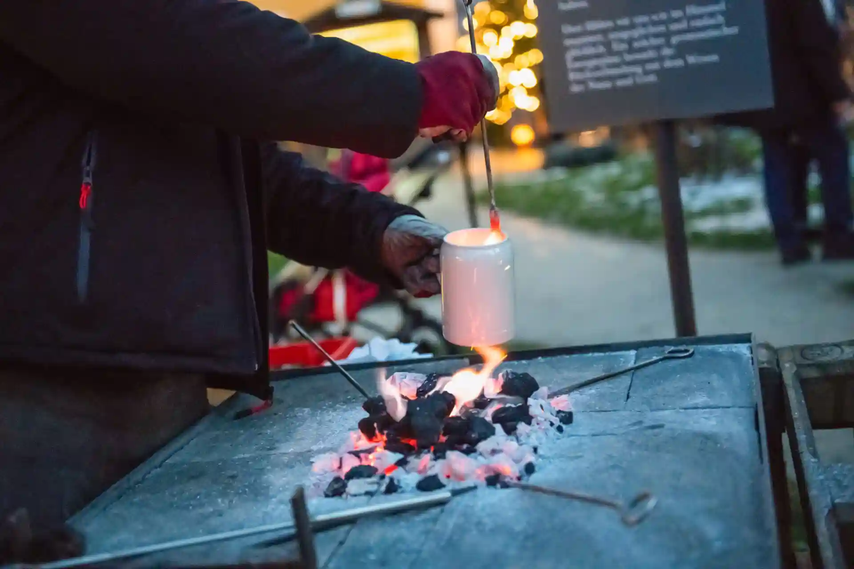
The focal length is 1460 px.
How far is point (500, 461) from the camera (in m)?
1.831
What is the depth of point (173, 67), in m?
1.756
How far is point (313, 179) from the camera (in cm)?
231.6
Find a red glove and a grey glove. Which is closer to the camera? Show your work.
Red glove: pixel (455, 93), depth ~ 185.0 cm
Grey glove: pixel (413, 253), depth ~ 221.4 cm
Compare the depths: 185.0 < 221.4
Answer: red glove
